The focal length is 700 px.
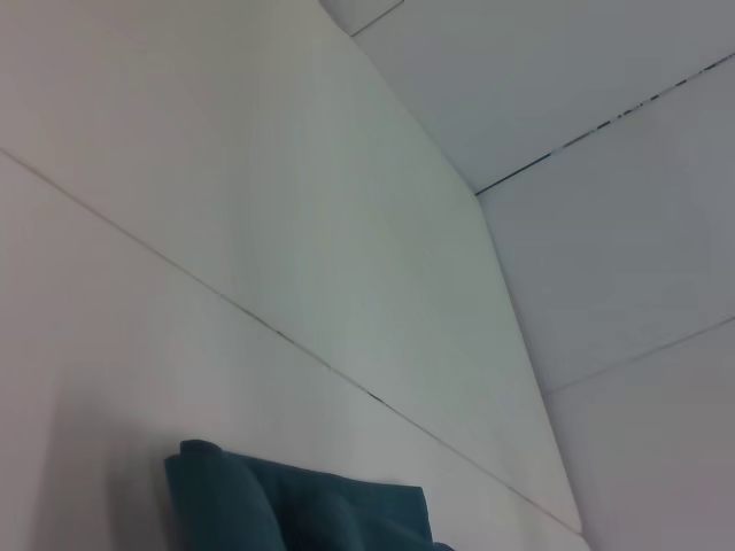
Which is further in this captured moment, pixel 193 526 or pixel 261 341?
pixel 261 341

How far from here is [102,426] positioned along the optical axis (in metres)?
0.286

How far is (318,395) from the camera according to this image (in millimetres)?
443

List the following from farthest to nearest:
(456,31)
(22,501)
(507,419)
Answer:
(456,31) → (507,419) → (22,501)

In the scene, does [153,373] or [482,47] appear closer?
[153,373]

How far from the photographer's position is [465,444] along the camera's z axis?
62.6 centimetres

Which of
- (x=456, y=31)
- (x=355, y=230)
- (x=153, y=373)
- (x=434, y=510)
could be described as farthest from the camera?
(x=456, y=31)

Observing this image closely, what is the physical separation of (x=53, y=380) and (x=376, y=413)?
266mm

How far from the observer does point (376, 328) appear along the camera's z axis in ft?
1.864

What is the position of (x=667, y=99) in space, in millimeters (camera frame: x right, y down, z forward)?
(442, -262, 1017)

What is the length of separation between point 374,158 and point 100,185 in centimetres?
45.7

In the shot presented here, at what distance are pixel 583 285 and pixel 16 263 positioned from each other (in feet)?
2.720

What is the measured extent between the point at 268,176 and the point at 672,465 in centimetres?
59.5

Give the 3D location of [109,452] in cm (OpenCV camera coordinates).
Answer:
(-10.0, 6.9, 28.3)

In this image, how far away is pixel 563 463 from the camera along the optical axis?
35.18 inches

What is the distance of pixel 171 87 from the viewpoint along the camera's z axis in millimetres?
460

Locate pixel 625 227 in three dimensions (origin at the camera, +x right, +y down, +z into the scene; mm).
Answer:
(367, -74, 977)

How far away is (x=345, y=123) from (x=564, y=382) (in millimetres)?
466

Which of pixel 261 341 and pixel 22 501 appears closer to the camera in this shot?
pixel 22 501

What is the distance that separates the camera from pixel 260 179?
51.0 cm

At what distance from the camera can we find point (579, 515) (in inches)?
33.25

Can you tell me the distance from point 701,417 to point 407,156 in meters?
0.468

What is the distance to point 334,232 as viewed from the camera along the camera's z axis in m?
0.585
